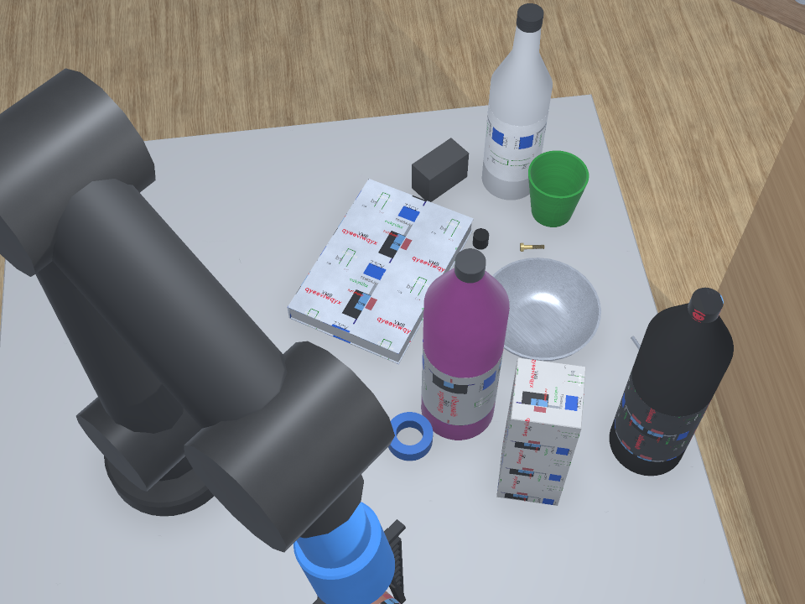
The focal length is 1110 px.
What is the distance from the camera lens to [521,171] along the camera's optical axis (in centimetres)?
144.7

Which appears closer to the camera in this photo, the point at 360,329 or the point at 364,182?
the point at 360,329

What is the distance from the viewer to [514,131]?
137.9 centimetres

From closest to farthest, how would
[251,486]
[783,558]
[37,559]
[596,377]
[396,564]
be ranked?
[251,486]
[396,564]
[37,559]
[596,377]
[783,558]

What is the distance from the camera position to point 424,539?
1.244 metres

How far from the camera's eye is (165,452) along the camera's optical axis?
1158mm

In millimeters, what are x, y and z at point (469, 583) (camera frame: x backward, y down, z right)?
(-1217, 309, 73)

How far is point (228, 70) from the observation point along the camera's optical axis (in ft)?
8.888

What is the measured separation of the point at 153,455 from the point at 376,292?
1.217ft

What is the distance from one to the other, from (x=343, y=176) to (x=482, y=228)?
0.213 m

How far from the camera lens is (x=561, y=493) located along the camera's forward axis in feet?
4.047

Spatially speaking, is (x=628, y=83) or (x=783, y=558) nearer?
(x=783, y=558)

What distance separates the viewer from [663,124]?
2.613 meters

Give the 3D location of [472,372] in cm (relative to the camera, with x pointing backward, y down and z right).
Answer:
(-116.8, 7.4, 7.4)

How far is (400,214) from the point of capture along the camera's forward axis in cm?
145.2

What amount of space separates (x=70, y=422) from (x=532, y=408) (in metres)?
0.570

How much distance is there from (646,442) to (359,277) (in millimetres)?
415

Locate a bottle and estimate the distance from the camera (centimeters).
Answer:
(517, 111), 134.8 centimeters
